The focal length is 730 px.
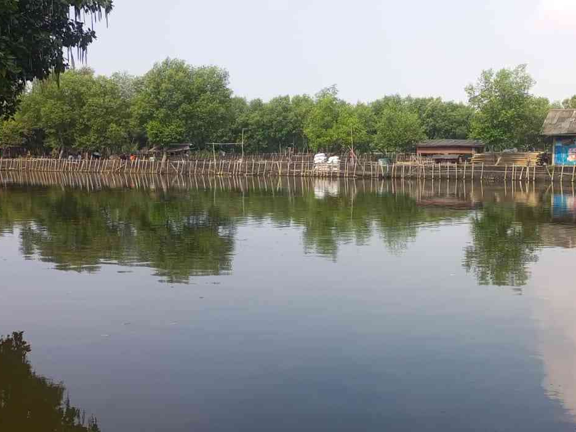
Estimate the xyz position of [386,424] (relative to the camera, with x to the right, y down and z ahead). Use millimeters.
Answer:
(1089, 2315, 8056)

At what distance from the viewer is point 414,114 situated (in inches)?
2899

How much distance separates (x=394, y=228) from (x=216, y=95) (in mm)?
48172

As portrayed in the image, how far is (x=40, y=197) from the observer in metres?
40.2

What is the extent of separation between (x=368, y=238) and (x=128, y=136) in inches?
2368

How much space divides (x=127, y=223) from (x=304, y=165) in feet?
135

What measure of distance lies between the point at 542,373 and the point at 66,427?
5.98m

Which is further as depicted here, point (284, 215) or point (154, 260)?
point (284, 215)

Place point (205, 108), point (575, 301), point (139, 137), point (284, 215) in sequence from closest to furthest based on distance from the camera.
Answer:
point (575, 301), point (284, 215), point (205, 108), point (139, 137)

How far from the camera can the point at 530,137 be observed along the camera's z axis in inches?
2869

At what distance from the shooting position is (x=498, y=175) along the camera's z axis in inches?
2221

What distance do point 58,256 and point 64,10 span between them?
6.39m

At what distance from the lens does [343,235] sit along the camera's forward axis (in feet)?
76.6

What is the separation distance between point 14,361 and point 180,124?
6024cm

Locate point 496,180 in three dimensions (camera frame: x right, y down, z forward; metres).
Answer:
(16.28, -2.82, 56.18)

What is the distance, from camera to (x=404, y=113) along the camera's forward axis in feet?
239

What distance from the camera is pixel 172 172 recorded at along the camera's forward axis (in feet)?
235

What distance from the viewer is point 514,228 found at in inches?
979

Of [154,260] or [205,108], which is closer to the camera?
[154,260]

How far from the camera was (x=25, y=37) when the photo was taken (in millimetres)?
15065

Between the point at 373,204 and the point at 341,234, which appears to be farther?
the point at 373,204

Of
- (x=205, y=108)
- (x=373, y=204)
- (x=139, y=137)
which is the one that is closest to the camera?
(x=373, y=204)

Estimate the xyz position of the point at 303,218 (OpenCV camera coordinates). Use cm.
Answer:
(61, 8, 2894)
